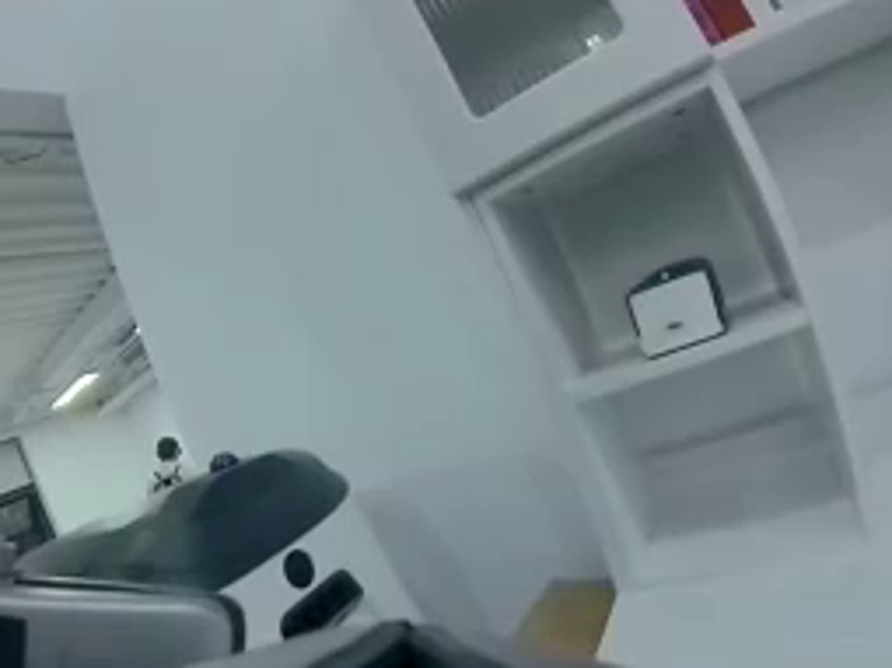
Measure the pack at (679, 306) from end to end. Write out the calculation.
True size ≈ 9.0 cm
Opposite edges: (634, 321), (717, 294)
Size in pixels = √((717 - 634)² + (321 - 294)²) = 87 px
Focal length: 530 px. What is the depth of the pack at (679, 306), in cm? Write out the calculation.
Distance = focal length × true size / size in pixels = 530 × 9.0 / 87 = 54.8 cm
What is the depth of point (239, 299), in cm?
116.2
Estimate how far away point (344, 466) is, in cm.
111.8
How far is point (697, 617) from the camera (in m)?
0.48
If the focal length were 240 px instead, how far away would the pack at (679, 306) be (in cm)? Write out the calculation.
Distance = focal length × true size / size in pixels = 240 × 9.0 / 87 = 24.8 cm
